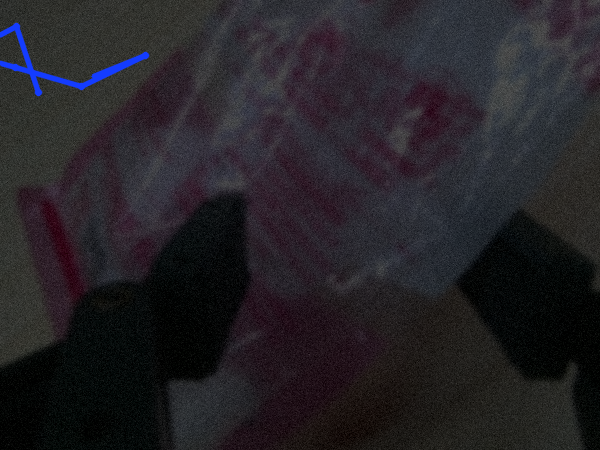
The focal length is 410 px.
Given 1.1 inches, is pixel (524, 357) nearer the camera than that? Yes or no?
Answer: no
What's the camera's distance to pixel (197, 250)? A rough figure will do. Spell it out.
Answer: three inches
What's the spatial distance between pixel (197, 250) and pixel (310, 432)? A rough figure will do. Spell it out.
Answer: three inches
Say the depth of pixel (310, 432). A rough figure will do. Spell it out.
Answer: five inches
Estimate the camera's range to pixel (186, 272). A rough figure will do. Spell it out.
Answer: three inches
